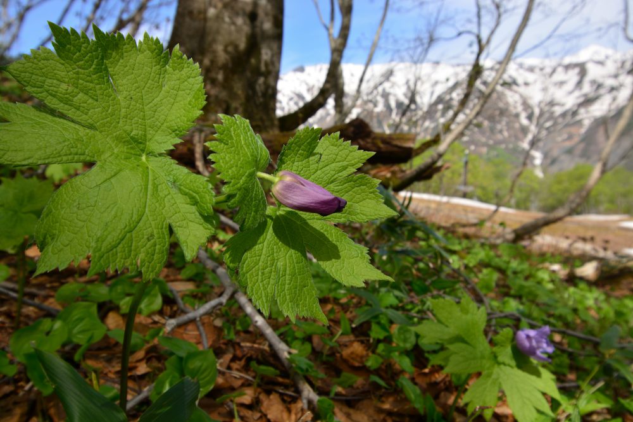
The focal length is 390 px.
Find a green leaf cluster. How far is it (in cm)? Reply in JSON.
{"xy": [288, 228], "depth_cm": 28.2}
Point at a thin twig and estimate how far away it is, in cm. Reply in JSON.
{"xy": [264, 329], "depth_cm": 47.4}
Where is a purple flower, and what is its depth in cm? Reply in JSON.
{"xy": [305, 195], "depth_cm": 25.2}
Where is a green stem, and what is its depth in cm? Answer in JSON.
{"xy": [129, 342], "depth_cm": 31.0}
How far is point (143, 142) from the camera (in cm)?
27.1
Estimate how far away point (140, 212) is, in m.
0.249
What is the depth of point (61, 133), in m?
0.247
